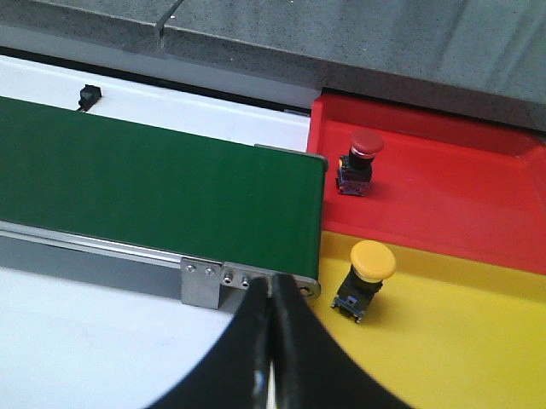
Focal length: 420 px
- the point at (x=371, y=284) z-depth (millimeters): 350
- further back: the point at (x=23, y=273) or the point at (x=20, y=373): point at (x=23, y=273)
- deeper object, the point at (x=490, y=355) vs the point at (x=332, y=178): point at (x=332, y=178)
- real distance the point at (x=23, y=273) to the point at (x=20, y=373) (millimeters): 95
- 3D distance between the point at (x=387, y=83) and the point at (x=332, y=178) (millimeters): 147
